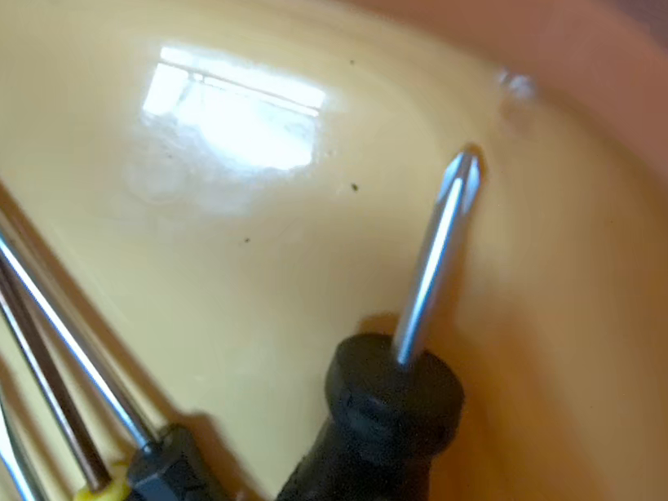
the depth at the point at column 288, row 390? Answer in m.
approximately 0.127m

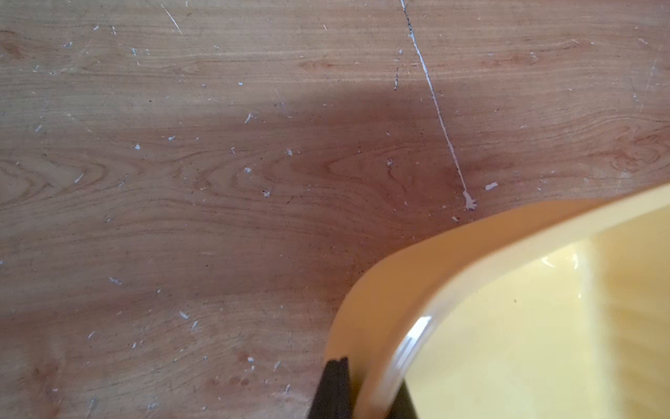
the depth at the point at column 554, row 273? Answer in m.
approximately 0.164m

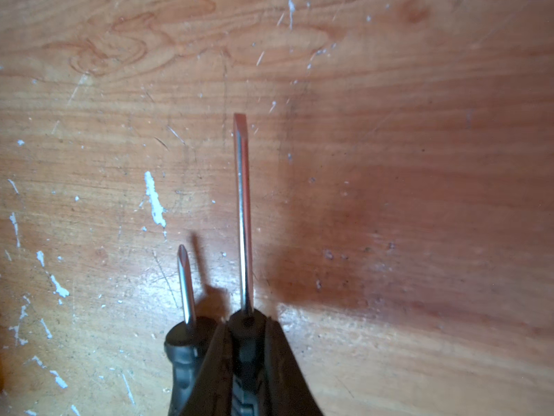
the depth at the point at column 356, row 275? Answer in m.
approximately 0.111m

